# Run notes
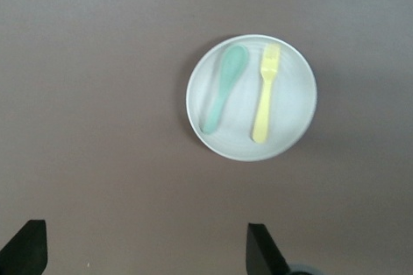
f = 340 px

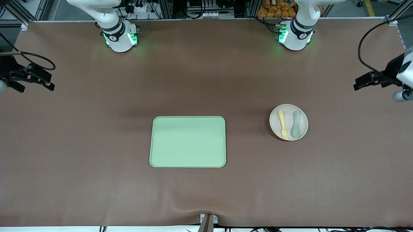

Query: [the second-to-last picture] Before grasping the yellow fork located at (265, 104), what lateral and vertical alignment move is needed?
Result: I'd say 0.164 meters right and 0.044 meters up.
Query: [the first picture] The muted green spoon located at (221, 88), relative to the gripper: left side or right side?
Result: Pretty sure it's right.
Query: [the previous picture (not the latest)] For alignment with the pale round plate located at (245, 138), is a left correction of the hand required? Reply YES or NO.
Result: NO
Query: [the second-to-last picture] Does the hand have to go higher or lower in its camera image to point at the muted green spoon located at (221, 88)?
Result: I'd say up.
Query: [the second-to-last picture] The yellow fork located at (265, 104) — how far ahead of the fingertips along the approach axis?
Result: The yellow fork located at (265, 104): 0.384 meters.
